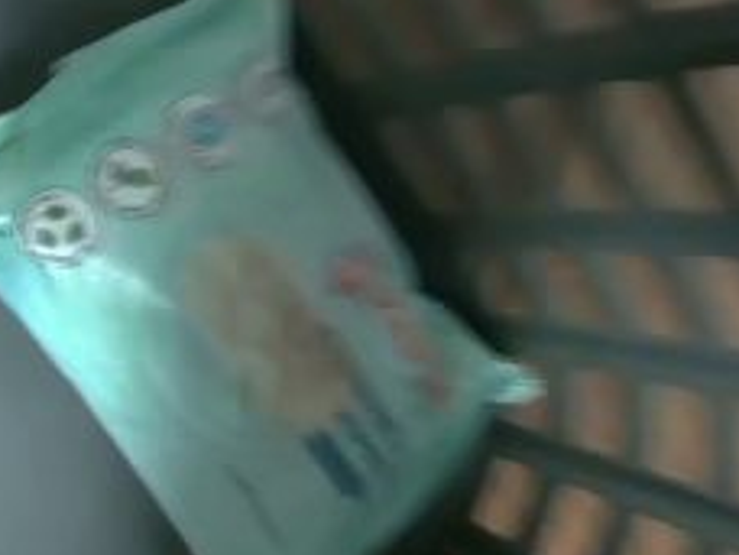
Prompt: Can you tell how far the spot at (351, 176) is from the camera?
Response: ~21.9 centimetres

Prompt: The spot at (186, 53) from the spot at (137, 267), distance?
Response: ~4.1 centimetres

Prompt: The spot at (186, 53) and the spot at (494, 468): which of them is farther from the lens?
Response: the spot at (494, 468)

Prompt: Please tell me the depth of the spot at (137, 267) as seen from the camera.
Response: ~19.7 centimetres

Prompt: Estimate the distance between the camera and the spot at (264, 37).
Response: ~20.4 centimetres

